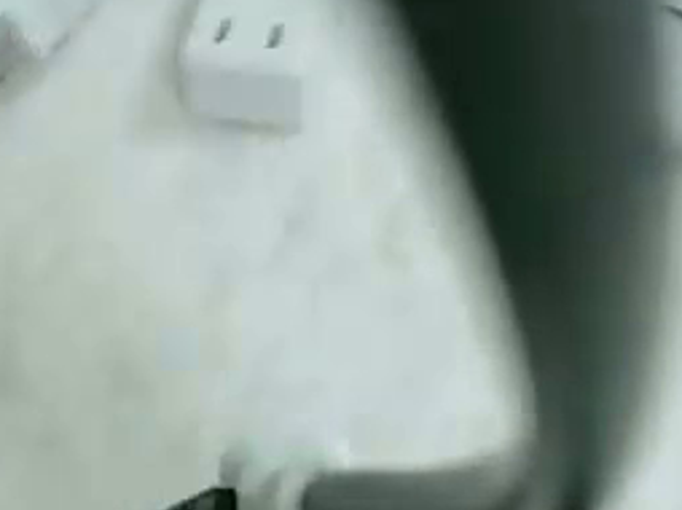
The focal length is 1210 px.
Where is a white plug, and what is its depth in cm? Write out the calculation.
Location: (248, 41)
Edge pixels: (198, 12), (310, 23)
Span in the image = sqrt((310 - 198)**2 + (23 - 12)**2) = 113 px
True span ~ 2.6 cm
Depth = focal length * true span / span in the image = 1210 * 2.6 / 113 = 27.8 cm
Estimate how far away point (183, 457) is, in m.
0.241
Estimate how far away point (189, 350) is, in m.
0.251
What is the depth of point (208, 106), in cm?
27.6
